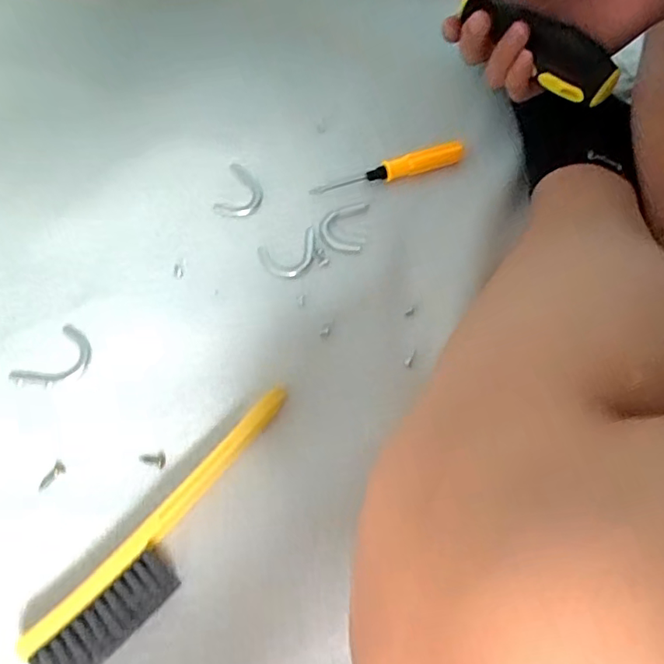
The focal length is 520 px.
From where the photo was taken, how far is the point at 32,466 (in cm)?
29.0

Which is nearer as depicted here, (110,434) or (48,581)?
(48,581)

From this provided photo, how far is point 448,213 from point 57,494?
1.028 ft

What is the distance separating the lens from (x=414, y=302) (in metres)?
0.348

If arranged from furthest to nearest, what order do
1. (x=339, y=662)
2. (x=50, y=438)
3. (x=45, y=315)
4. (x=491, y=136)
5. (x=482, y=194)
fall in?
(x=491, y=136), (x=482, y=194), (x=45, y=315), (x=50, y=438), (x=339, y=662)

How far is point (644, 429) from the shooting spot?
0.156 metres

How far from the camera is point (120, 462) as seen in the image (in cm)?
29.3

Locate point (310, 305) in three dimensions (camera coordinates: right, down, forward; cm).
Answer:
(-1.4, -1.7, 34.6)

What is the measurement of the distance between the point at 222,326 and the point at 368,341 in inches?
3.73

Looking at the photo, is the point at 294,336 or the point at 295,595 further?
the point at 294,336

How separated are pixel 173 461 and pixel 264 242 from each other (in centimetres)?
16.3

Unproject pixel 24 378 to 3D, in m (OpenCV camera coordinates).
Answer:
(-0.187, 0.028, 0.318)

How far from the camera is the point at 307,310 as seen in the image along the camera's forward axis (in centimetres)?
34.5

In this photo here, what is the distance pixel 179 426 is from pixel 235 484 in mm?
49

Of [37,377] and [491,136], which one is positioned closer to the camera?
[37,377]

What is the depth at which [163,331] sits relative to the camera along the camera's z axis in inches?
13.25

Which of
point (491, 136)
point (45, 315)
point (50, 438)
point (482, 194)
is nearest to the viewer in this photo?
point (50, 438)

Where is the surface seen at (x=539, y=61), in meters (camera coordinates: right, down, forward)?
(0.125, -0.163, 0.315)

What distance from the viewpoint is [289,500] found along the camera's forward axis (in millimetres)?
281

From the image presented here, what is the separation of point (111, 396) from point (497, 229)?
277mm

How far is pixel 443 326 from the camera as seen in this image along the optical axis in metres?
0.339

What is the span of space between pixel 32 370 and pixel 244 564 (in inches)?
6.97

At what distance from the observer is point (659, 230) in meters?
0.359
